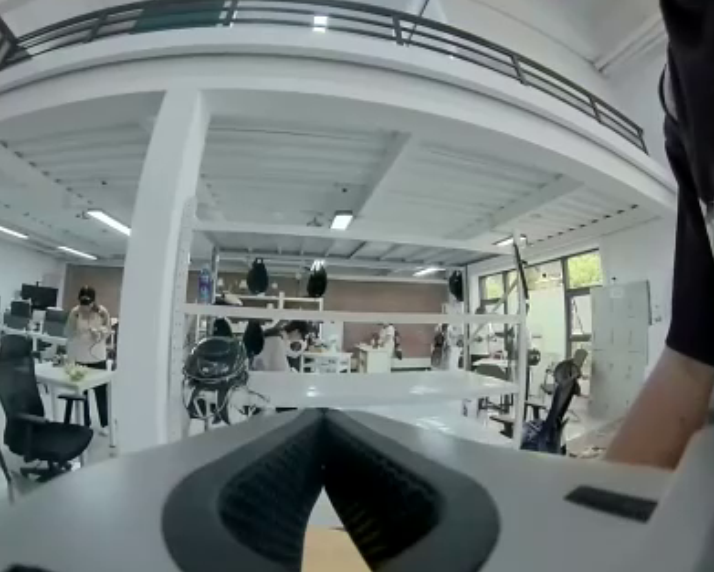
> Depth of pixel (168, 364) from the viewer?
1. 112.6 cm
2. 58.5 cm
1. 112.6 cm
